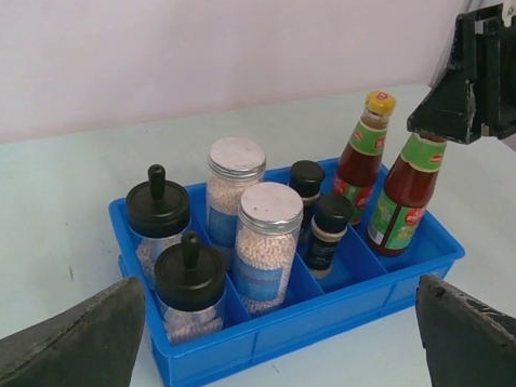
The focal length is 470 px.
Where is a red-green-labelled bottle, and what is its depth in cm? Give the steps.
Pixel: (360, 159)
Endpoints: (344, 150), (380, 162)
Apparent size = sqrt((380 - 344)^2 + (162 - 150)^2) = 38 px
Actual size ≈ 4.4 cm
Depth = focal length * actual size / apparent size = 470 * 4.4 / 38 = 54.4 cm
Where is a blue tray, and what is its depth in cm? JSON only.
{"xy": [369, 284], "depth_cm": 47.1}
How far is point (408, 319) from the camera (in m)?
0.54
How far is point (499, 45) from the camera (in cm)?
33.3
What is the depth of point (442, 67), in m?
1.02
